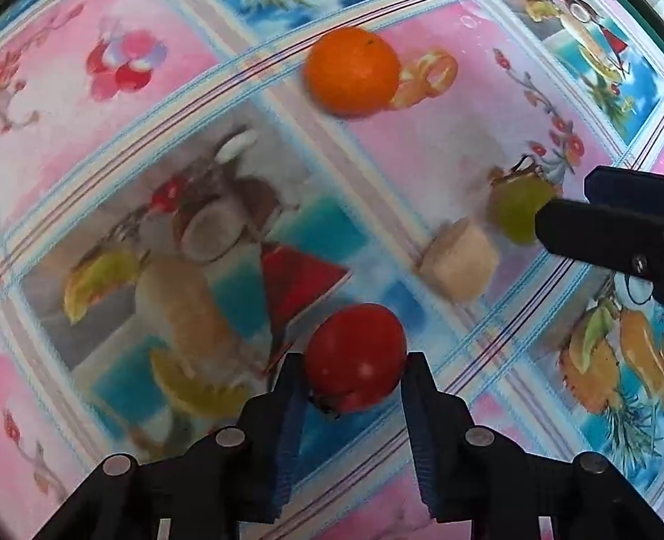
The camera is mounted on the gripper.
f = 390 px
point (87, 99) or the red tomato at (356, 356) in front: the red tomato at (356, 356)
